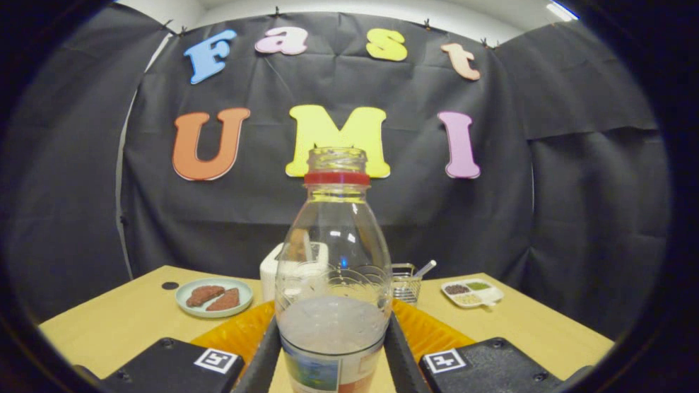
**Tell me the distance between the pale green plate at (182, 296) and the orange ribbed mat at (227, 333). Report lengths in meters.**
approx. 0.505 meters

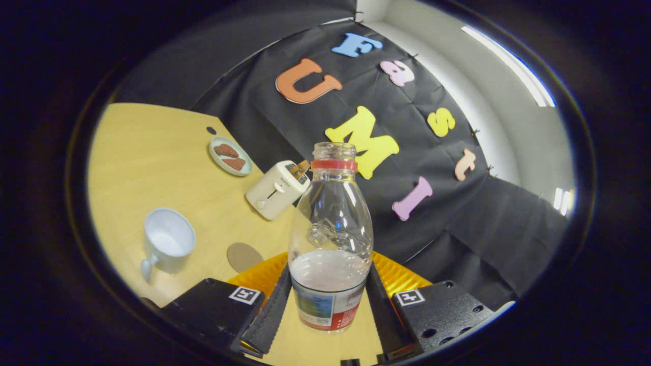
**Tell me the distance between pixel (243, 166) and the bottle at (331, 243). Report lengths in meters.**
approx. 0.611 meters

